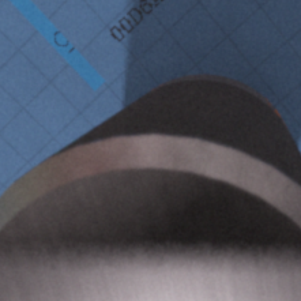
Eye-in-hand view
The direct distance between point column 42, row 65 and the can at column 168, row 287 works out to 13.2 centimeters.
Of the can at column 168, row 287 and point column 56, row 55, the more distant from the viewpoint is point column 56, row 55.
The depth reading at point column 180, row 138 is 6.4 centimeters.
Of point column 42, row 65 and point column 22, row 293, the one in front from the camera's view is point column 22, row 293.
